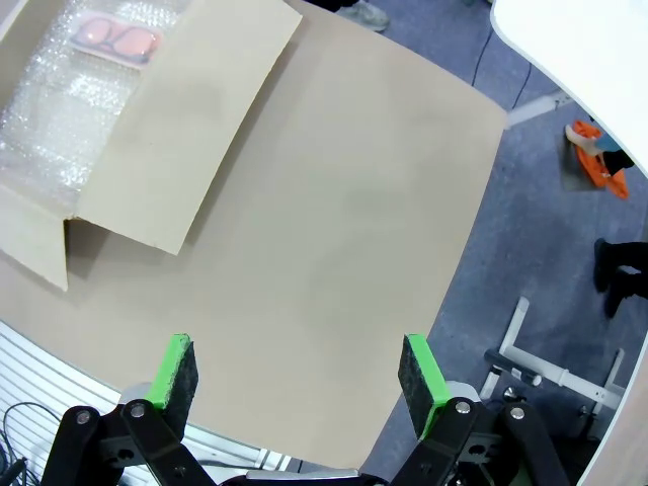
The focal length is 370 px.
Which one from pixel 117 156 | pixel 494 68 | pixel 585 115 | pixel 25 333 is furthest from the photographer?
pixel 585 115

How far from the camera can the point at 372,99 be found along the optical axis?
46.3 cm

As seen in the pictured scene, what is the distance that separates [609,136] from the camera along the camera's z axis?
1.38 meters

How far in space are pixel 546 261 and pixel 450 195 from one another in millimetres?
1445

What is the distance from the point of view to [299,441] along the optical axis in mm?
467

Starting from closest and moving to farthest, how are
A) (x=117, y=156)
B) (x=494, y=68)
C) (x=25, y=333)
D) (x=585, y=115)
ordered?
(x=117, y=156) → (x=25, y=333) → (x=494, y=68) → (x=585, y=115)

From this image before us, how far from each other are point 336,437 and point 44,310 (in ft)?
1.49

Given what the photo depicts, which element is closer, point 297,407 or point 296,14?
point 296,14

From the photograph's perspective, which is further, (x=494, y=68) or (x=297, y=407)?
(x=494, y=68)

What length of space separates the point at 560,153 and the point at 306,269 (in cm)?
176.9

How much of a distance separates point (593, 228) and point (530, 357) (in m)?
0.91

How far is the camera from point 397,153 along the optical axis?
472mm

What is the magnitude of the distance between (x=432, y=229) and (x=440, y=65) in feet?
4.23

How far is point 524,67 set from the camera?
1.52 metres

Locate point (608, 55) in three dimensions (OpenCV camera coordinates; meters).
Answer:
(0.647, -0.446, 0.564)

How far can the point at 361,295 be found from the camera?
0.47 meters

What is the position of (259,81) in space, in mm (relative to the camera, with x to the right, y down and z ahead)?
(-77, -200, 399)

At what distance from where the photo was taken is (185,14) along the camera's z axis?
12.81 inches

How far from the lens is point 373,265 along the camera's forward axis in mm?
472

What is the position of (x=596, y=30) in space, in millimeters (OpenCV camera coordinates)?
(626, -505, 558)

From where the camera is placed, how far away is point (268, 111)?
441mm

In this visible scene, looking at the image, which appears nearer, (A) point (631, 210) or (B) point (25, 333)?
(B) point (25, 333)

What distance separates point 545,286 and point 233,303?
1.68 metres
